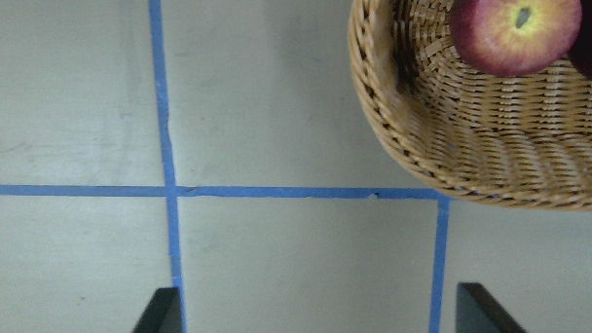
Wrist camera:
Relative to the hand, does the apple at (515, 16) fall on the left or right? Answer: Right.
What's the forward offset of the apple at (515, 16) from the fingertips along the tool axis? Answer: 127 mm.
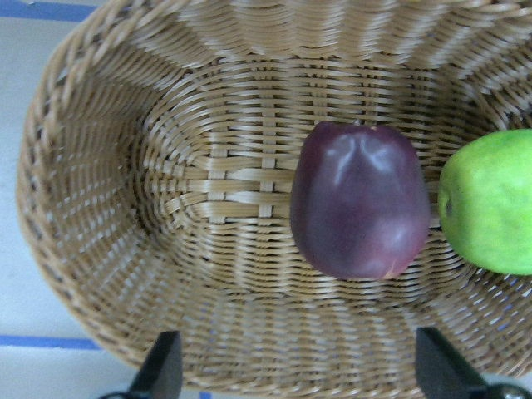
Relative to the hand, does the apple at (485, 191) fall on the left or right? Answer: Right.
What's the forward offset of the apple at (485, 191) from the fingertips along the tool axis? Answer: 46 mm.
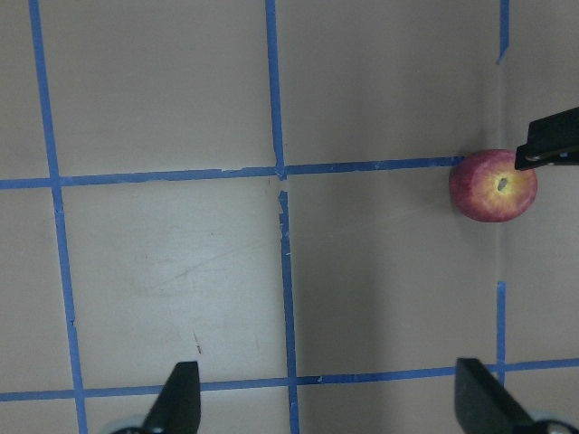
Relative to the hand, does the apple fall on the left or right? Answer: Right.
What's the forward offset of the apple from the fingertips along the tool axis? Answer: 243 mm.
